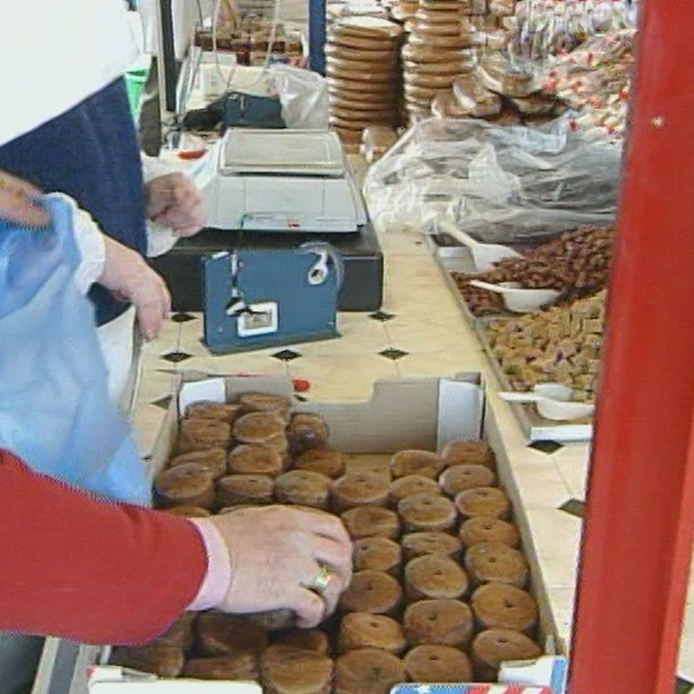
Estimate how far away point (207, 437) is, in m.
1.556
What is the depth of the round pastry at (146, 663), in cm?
107.3
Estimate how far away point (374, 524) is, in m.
1.369
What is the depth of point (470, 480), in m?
1.485
